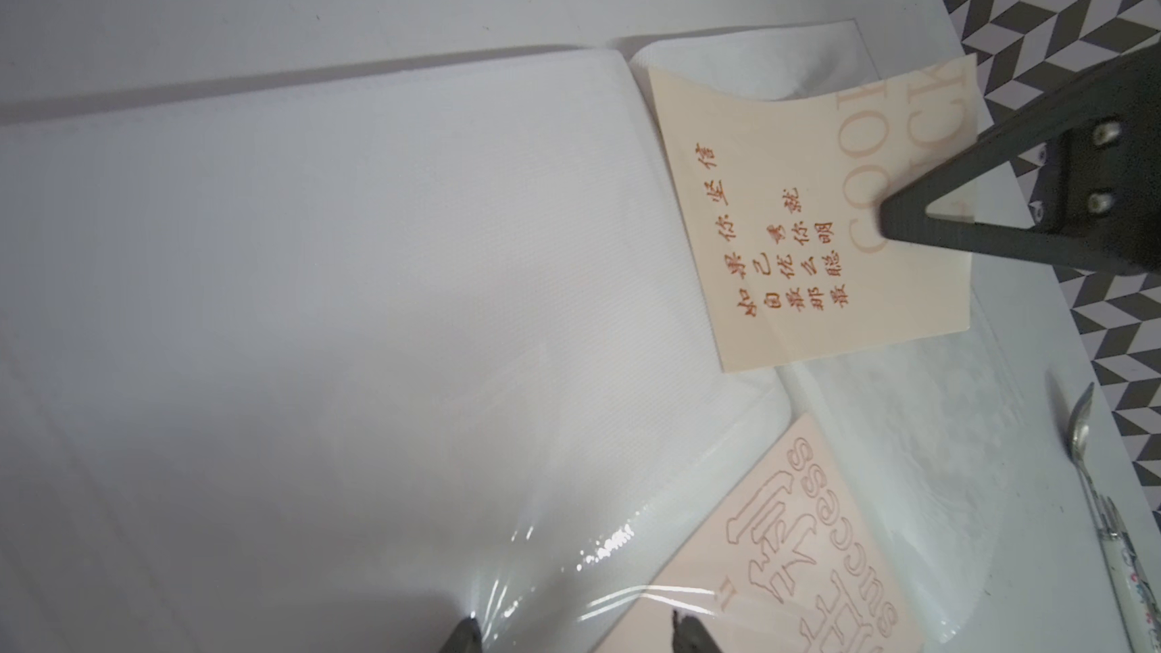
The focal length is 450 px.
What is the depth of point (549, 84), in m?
0.153
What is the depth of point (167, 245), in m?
0.095
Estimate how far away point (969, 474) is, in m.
0.242
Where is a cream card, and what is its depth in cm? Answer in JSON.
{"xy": [784, 171], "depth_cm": 19.4}
